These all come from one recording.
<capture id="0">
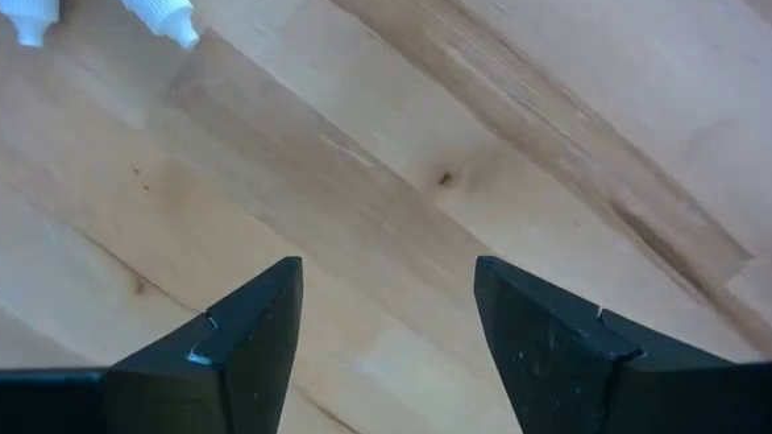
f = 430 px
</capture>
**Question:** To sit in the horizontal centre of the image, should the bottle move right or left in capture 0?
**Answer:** Right

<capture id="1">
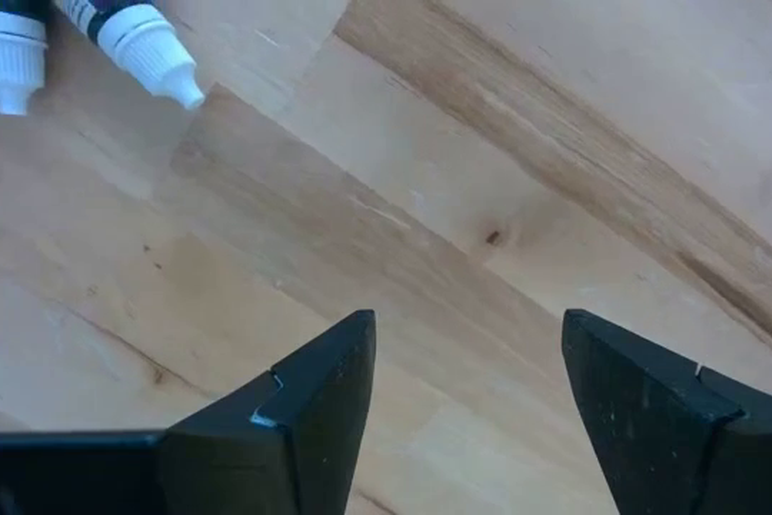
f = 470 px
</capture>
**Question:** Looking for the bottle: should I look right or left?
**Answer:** Left

